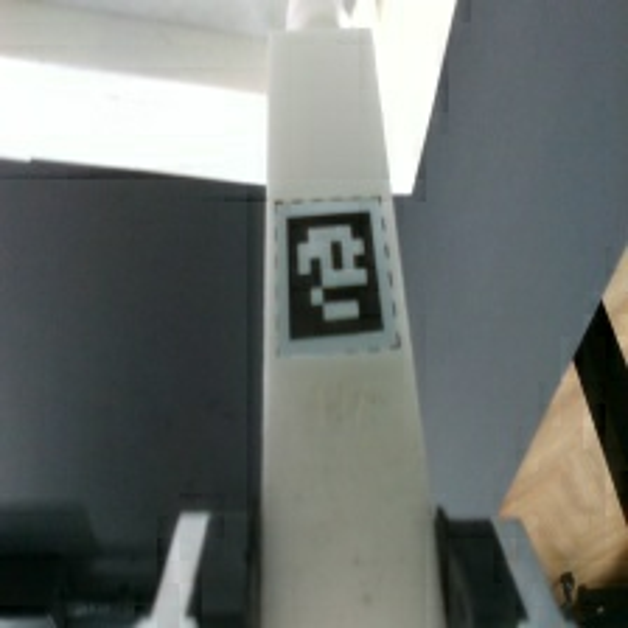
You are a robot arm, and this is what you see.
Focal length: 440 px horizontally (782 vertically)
Input: Where along the depth axis is the point at (522, 312), counting from the camera in mm? Number only.
Output: 305
Input: What's the range from the camera to the point at (528, 447) in mm? Number only.
Output: 379
Input: Depth to the point at (592, 542), please. (Unit: mm) Number only.
Output: 1857
Input: What's the 3D distance the point at (528, 447) to the point at (447, 391) in mm? Number only.
Output: 98
Input: Need depth of the point at (447, 391) from the camera. (Unit: mm) Number only.
Output: 335
Input: Let me know the depth of the point at (79, 68). (Unit: mm) Number only.
Output: 179
Input: How far is the point at (528, 211) from where the picture was taken in mm? Number only.
Output: 267
